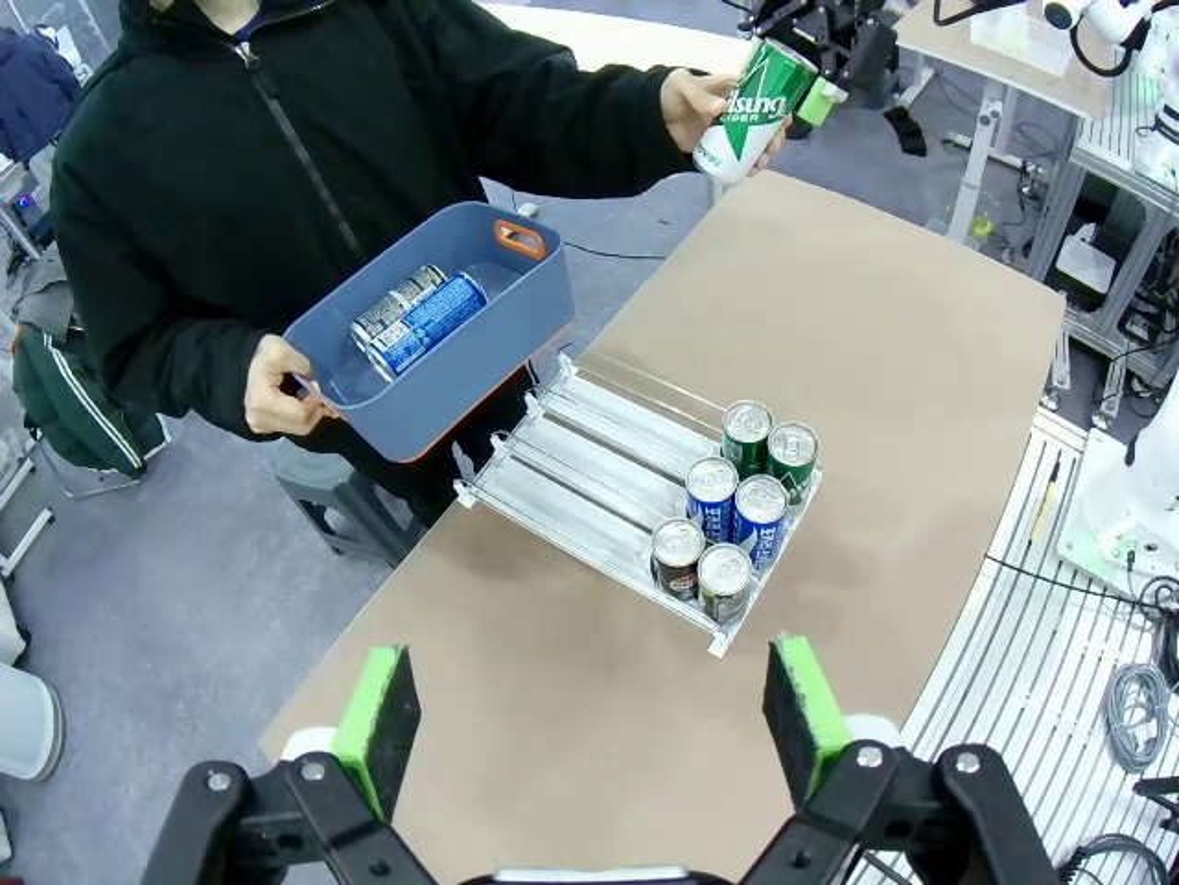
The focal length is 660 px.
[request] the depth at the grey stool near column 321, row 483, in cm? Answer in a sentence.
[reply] The distance between the camera and the grey stool near column 321, row 483 comes out to 146.3 cm.
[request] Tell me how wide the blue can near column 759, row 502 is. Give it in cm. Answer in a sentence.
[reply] Side to side, the width of the blue can near column 759, row 502 is about 5.1 cm.
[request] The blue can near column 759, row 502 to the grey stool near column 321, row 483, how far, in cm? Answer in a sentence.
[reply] Taking depth into account, the blue can near column 759, row 502 and the grey stool near column 321, row 483 are 116.3 cm apart.
